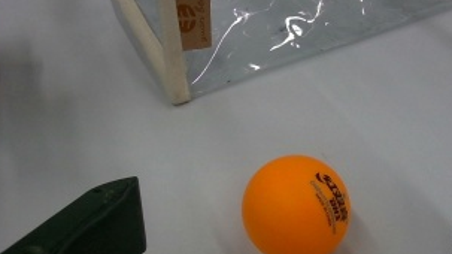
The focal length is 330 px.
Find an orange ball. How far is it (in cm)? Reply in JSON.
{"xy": [296, 200], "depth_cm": 10.4}
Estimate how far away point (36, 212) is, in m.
0.14
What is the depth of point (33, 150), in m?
0.16
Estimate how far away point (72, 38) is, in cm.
21.8
